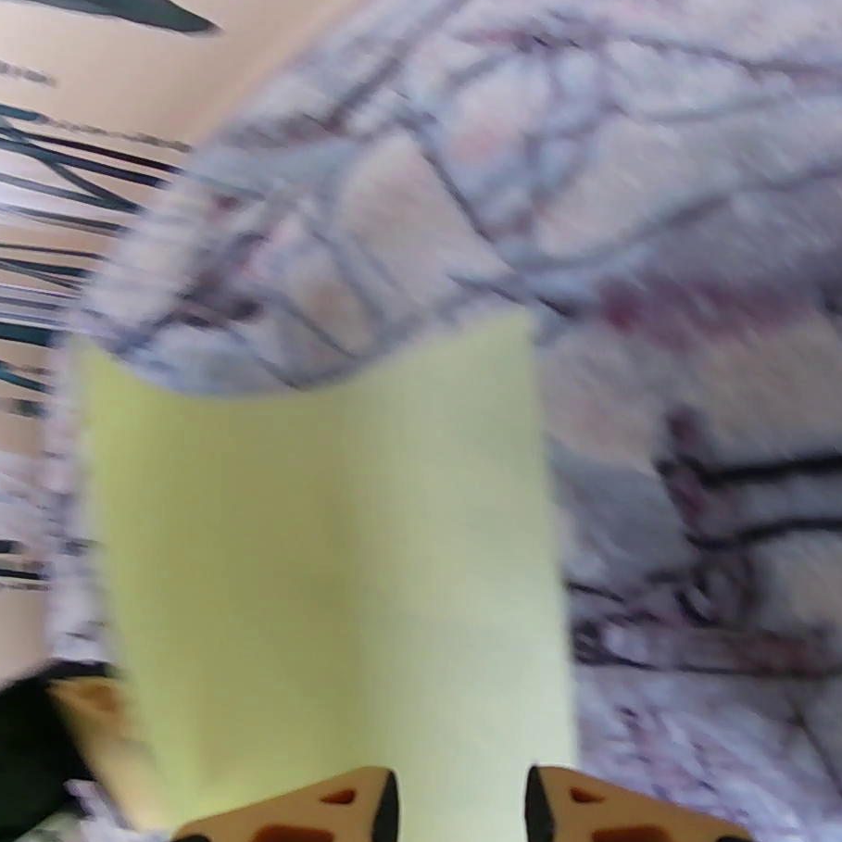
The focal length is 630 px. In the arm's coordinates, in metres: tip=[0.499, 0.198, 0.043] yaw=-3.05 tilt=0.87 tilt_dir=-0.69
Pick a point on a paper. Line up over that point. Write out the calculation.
Paper: at (333, 570)
Going straight down, the gripper lands at: (609, 681)
Gap right in the picture ≈ -0.095 m
Gap up in the picture ≈ 0.017 m
Picture right, in the arm's axes = (cos(yaw), sin(yaw)) = (cos(-3.05), sin(-3.05)) = (-0.996, -0.091)
Picture up, in the arm's axes = (-sin(yaw), cos(yaw)) = (0.091, -0.996)
Move = gap right × picture right + gap up × picture up = -0.095 × (-0.996, -0.091) + 0.017 × (0.091, -0.996) = (0.096, -0.008) m
Target = tip + move = (0.499, 0.198) + (0.096, -0.008) = (0.595, 0.190) m
Distance to move = √(0.096² + (-0.008)²) = 0.096 m
Lined up already (within 0.02 m)? 0.096 ≥ 0.02, so no
